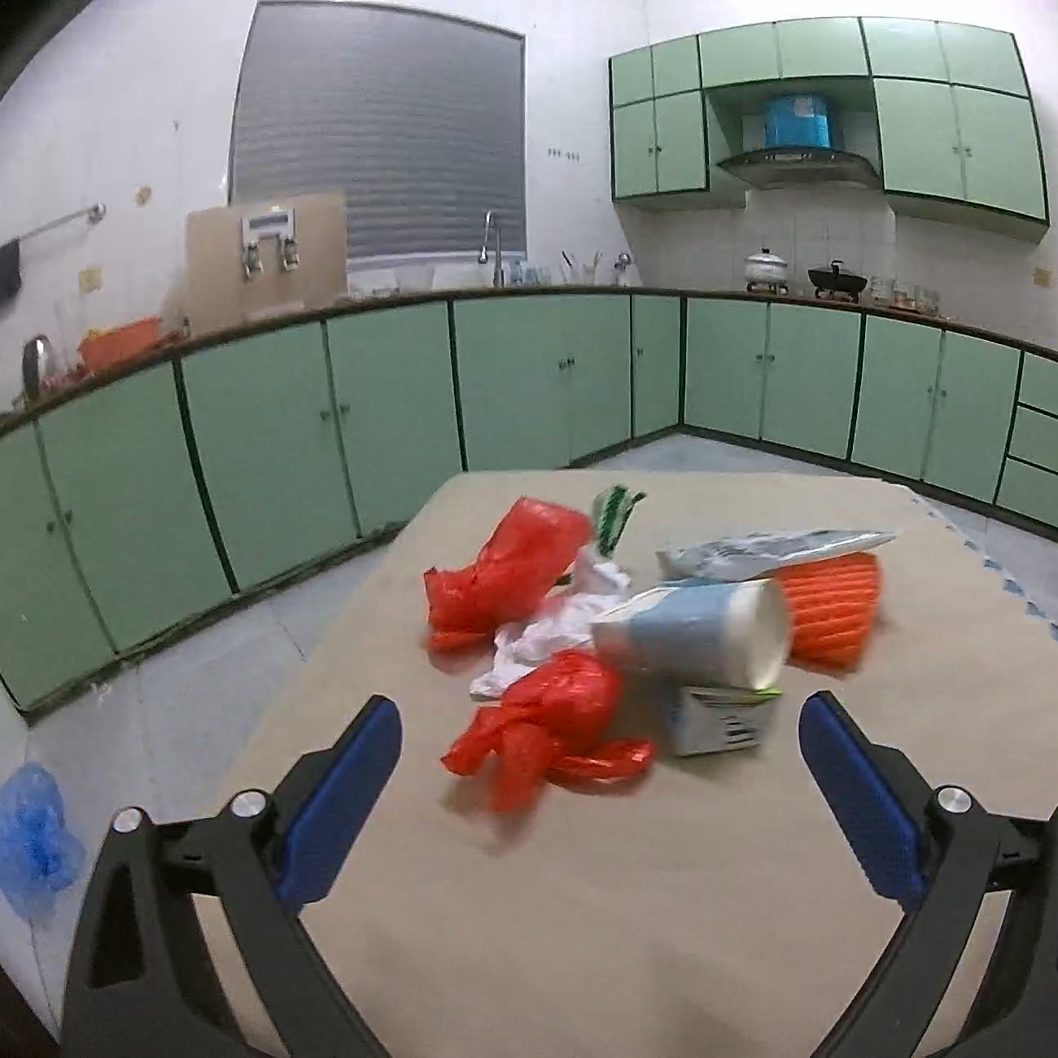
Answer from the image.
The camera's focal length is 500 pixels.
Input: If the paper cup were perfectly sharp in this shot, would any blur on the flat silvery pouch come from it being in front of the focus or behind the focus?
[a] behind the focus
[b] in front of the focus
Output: [a] behind the focus
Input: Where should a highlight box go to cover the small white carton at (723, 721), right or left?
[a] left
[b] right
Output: [b] right
